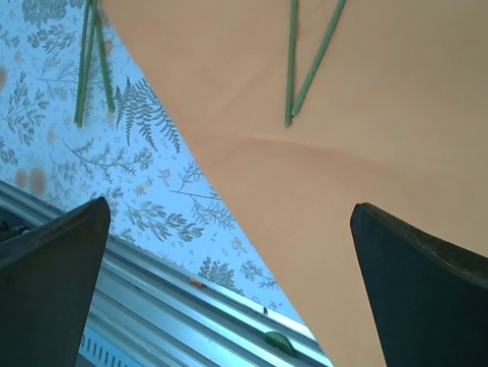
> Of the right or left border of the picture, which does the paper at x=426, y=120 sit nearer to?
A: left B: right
B: right
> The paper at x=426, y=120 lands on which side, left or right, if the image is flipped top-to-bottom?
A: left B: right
B: right
